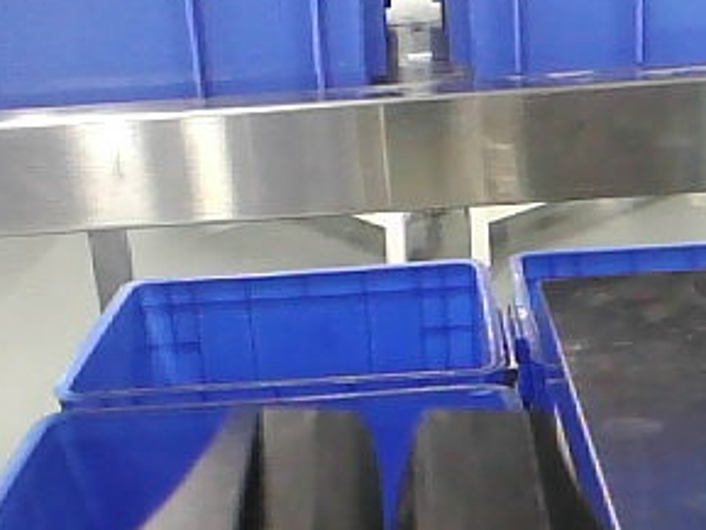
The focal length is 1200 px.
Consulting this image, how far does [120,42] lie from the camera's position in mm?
642

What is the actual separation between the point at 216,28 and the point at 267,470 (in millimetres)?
552

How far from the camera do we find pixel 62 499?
102.9 cm

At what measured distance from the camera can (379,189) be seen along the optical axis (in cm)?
61.5

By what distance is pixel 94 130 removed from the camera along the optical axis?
607 mm

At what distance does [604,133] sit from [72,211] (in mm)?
274

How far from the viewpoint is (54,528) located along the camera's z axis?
1000 millimetres

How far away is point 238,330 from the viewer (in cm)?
136.0

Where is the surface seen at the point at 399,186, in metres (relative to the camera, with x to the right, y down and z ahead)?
(0.024, -0.040, 0.614)

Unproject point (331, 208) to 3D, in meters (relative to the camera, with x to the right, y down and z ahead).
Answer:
(-0.011, -0.029, 0.621)

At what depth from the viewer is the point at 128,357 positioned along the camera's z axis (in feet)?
4.194

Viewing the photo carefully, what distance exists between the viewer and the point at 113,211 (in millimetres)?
621

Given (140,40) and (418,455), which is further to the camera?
(140,40)

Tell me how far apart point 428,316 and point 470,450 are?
1250mm

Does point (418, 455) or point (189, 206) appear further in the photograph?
point (189, 206)

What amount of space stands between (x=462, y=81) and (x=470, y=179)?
0.205ft

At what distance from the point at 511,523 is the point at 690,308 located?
1.677ft

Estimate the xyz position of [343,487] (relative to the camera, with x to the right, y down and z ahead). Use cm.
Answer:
(-0.1, 1.9, 10.6)

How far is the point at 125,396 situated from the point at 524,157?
59.2cm

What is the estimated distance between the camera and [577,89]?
1.960 feet
